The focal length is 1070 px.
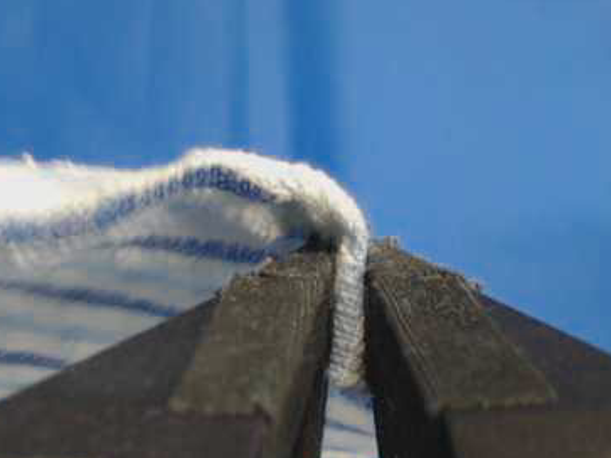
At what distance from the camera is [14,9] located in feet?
1.124

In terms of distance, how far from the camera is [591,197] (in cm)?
34.5

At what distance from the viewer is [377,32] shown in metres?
0.357

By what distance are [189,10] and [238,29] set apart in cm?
1.7

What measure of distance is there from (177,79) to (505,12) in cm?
11.5

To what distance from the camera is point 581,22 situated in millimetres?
368

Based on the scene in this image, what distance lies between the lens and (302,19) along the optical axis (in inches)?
13.97

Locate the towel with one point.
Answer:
[46,271]

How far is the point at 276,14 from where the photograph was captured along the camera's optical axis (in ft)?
1.163

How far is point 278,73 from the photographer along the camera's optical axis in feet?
1.136

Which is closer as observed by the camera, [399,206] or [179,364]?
[179,364]

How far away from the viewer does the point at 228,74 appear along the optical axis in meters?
0.344

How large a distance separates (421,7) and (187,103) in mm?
88

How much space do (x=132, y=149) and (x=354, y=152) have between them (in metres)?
0.070

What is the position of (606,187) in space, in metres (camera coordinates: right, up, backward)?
(0.098, 0.013, -0.346)

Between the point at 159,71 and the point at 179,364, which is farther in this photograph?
the point at 159,71

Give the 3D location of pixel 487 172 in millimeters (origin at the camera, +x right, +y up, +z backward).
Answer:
(58, 18, -343)
